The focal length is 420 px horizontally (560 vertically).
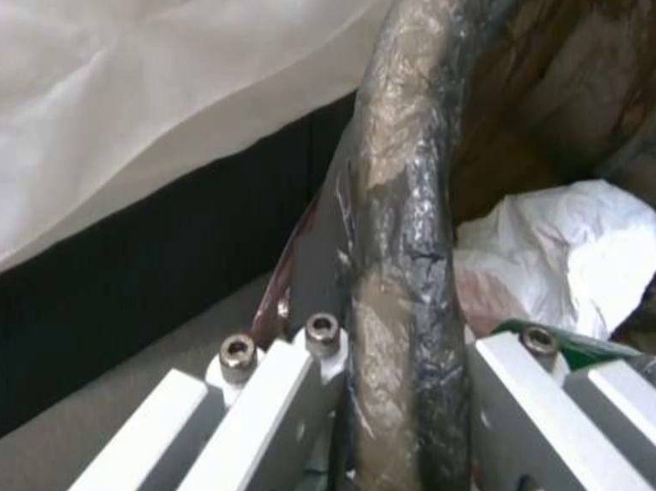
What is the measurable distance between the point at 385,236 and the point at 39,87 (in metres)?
0.123

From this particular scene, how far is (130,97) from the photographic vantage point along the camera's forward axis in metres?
0.159

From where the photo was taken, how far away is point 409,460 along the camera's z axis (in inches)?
3.59

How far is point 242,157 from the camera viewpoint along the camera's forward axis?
1.004 ft

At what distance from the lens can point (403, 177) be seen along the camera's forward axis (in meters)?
0.105

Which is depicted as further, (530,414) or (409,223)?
(409,223)

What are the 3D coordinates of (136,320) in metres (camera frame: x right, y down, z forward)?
(-0.157, 0.046, 0.332)

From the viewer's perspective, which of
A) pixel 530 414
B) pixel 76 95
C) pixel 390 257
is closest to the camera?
pixel 530 414

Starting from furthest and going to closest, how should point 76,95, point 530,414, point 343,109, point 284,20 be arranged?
1. point 343,109
2. point 284,20
3. point 76,95
4. point 530,414

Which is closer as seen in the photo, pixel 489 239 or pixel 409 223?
pixel 409 223

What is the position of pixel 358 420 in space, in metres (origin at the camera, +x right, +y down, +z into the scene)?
(0.007, 0.029, 0.093)

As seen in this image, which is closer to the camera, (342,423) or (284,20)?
(342,423)

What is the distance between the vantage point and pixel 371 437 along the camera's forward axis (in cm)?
9.2

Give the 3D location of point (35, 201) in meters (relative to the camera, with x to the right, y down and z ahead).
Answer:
(-0.112, -0.012, 0.150)

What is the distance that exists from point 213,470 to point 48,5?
4.90 inches

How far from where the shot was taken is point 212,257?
34.4cm

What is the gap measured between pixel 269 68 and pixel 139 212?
140 millimetres

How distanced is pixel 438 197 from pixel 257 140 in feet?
0.727

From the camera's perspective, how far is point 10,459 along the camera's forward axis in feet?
1.093

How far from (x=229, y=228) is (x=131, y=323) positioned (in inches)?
3.90

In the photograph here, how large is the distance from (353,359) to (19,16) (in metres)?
0.129

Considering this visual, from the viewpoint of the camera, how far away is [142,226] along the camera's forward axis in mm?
284

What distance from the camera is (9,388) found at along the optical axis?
0.294 m
